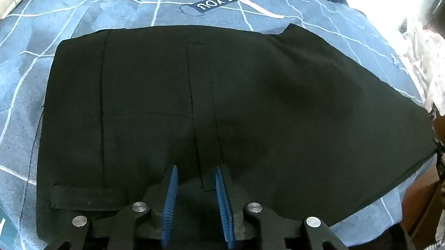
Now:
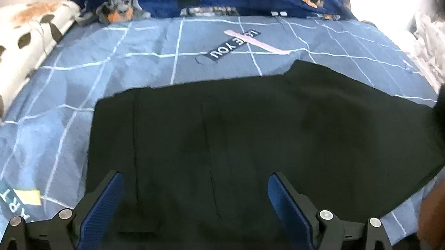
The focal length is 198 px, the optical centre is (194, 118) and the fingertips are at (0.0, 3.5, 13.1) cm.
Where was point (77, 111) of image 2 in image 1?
[37, 58]
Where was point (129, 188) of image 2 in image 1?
[92, 151]
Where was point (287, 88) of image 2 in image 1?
[282, 46]
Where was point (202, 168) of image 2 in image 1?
[181, 121]
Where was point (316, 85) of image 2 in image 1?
[311, 51]
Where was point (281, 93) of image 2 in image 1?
[277, 51]
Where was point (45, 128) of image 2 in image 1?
[1, 80]
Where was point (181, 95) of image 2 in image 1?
[165, 35]
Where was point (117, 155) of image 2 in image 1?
[78, 105]
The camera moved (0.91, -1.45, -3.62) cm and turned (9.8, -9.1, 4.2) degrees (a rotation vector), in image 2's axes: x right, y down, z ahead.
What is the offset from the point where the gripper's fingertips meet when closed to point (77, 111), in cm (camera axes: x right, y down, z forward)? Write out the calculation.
In image 1: (37, 58)
Lens distortion: too large to triangulate
Estimated depth ~ 21.7 cm
Right of the camera ~ -14.8 cm
Down from the camera ~ -0.8 cm
Offset = (right, down, depth) - fingertips = (-14.8, -0.8, 21.7) - (0.0, 3.5, 13.1) = (-14.8, -4.3, 8.6) cm
Would closing now pinch that exact spot? no
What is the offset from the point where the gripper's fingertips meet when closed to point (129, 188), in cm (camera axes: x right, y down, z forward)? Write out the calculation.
In image 1: (92, 151)
Lens distortion: too large to triangulate
Estimated depth ~ 14.9 cm
Right of the camera ~ -5.4 cm
Down from the camera ~ 5.8 cm
Offset = (right, down, depth) - fingertips = (-5.4, 5.8, 14.9) - (0.0, 3.5, 13.1) = (-5.4, 2.3, 1.8) cm
Would closing now pinch that exact spot? no
